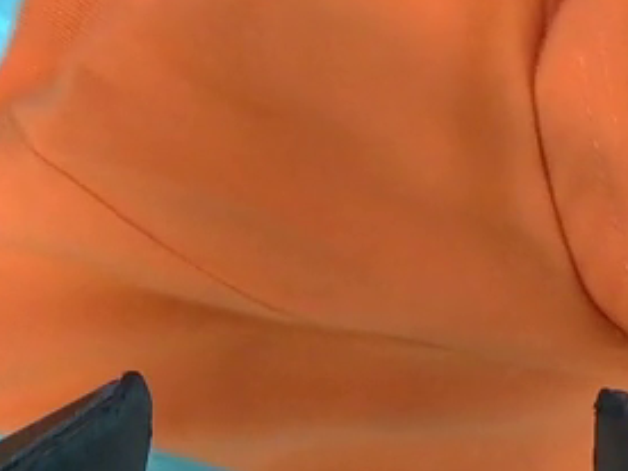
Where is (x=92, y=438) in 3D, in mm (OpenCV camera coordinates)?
(-31, 28, 126)

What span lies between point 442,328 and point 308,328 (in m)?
0.03

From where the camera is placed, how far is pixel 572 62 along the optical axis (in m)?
0.19

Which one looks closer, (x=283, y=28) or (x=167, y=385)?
(x=283, y=28)

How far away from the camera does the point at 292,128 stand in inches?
7.37

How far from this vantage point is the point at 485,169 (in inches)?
7.64

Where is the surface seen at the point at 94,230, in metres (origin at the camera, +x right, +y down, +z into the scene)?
(-0.042, -0.001, 0.179)

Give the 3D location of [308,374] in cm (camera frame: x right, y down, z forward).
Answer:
(-0.1, 3.3, 21.0)

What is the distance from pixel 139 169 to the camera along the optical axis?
17.8cm

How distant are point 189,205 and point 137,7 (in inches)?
1.55

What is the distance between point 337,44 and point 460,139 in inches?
1.31

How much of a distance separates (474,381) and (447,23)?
8.1 cm

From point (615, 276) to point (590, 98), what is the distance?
4.0cm

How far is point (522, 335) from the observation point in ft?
0.66

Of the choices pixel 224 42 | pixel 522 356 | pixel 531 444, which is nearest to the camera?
pixel 224 42

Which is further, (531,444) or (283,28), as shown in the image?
(531,444)

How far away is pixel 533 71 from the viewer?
18.8 centimetres

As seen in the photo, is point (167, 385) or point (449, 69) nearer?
point (449, 69)

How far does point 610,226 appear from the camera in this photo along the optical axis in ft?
0.65

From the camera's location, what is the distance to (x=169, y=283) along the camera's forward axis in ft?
0.61

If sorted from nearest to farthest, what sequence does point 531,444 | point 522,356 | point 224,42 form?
1. point 224,42
2. point 522,356
3. point 531,444

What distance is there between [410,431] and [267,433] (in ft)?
0.12

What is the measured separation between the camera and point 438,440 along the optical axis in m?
0.22
